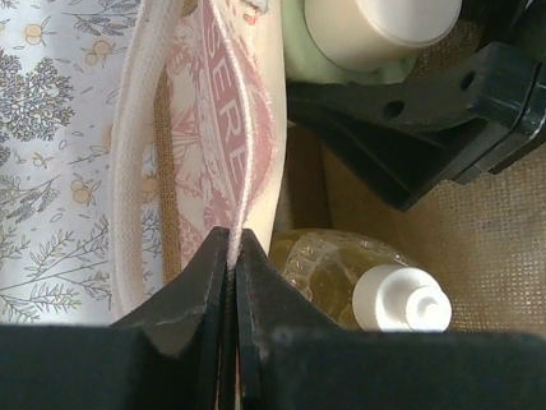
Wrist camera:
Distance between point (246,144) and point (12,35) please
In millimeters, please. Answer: 280 mm
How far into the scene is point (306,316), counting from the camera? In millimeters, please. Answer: 86 mm
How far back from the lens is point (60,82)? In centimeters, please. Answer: 33.1 cm
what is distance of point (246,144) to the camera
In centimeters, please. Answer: 12.9 cm
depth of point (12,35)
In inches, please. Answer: 12.7 in
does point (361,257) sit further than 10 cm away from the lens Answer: yep
